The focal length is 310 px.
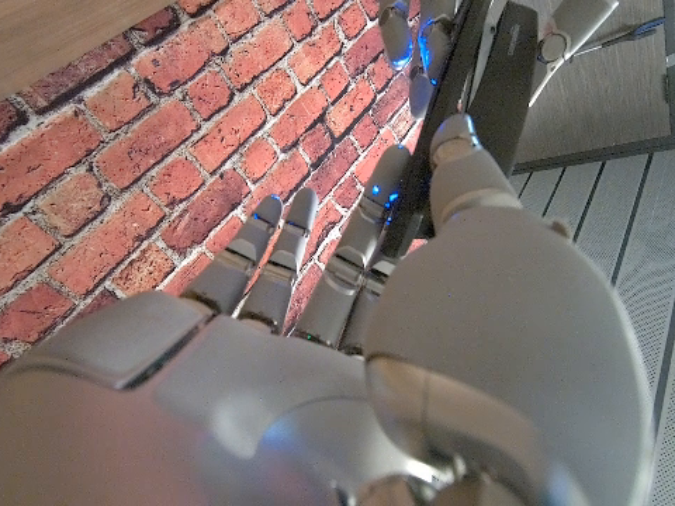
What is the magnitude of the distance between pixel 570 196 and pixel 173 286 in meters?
2.020

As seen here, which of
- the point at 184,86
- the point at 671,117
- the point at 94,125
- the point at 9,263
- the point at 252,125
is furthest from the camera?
the point at 671,117

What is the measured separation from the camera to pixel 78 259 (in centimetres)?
49.0

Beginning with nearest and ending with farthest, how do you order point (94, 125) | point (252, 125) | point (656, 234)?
1. point (94, 125)
2. point (252, 125)
3. point (656, 234)

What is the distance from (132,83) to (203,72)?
12.4 centimetres

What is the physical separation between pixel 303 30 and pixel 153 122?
396 mm

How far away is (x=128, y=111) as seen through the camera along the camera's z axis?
530mm

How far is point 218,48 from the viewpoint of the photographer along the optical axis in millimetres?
617

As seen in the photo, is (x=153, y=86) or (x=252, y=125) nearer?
(x=153, y=86)

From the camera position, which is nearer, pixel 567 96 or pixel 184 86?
pixel 184 86

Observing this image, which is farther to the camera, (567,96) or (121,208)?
(567,96)

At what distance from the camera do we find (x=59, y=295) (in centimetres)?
47.7

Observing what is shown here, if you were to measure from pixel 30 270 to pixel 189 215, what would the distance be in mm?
234

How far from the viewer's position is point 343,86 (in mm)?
800

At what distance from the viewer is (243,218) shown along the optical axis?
0.648 m

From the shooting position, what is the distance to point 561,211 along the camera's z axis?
171.7 cm

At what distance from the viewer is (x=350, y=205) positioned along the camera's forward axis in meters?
0.816

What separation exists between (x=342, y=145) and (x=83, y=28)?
0.511 m

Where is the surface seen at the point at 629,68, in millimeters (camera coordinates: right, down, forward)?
(1367, -798, 1501)

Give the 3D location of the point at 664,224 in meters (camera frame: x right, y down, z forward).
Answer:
(1.404, -0.112, 1.354)

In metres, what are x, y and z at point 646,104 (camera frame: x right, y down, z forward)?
(1.512, -0.668, 1.563)

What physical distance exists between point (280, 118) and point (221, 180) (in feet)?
0.626

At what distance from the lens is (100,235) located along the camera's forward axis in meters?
0.507
